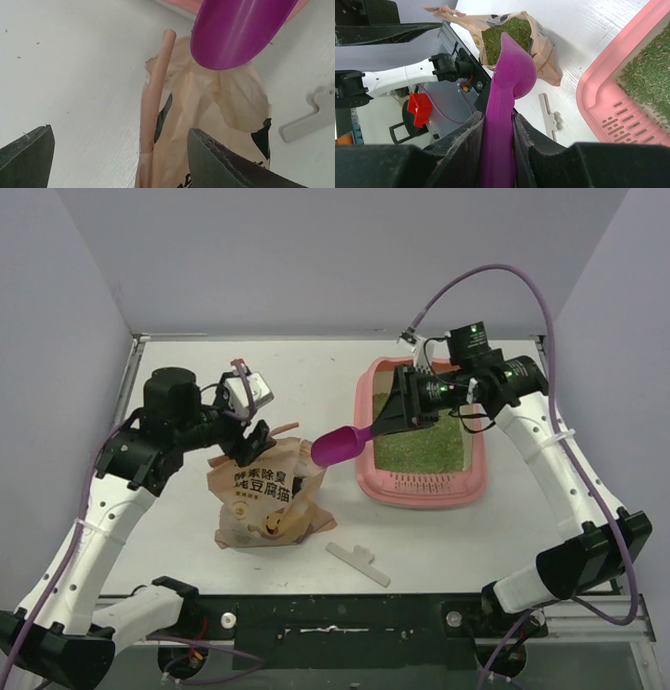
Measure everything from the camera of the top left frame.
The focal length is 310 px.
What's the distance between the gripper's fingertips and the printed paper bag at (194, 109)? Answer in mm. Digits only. 58
